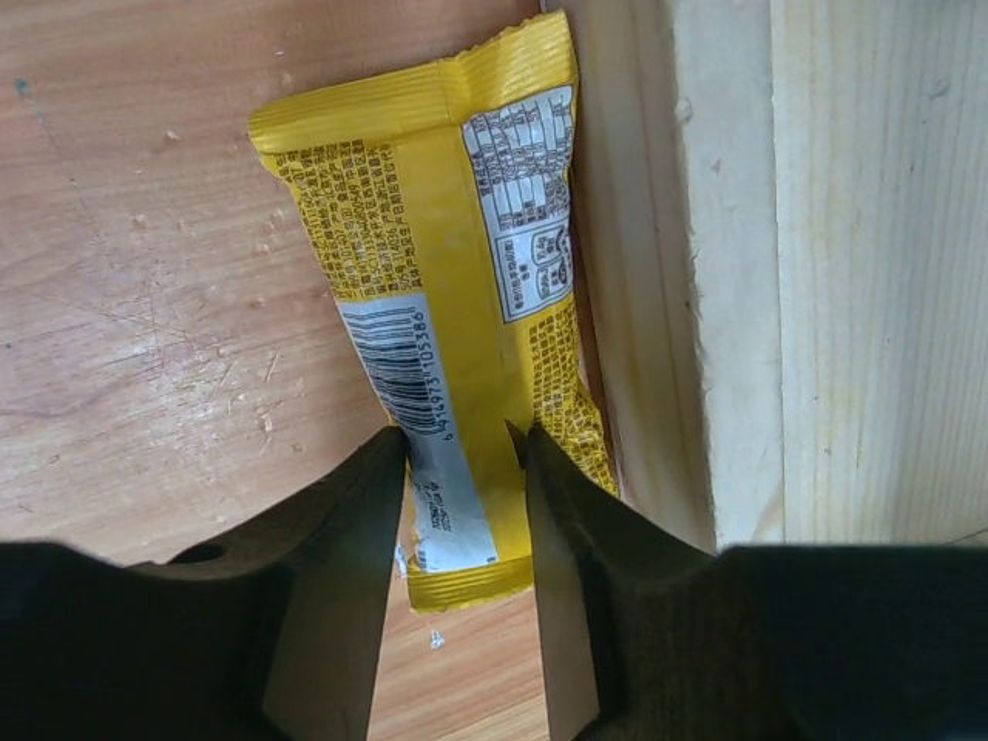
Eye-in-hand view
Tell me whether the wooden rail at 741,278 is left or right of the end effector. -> right
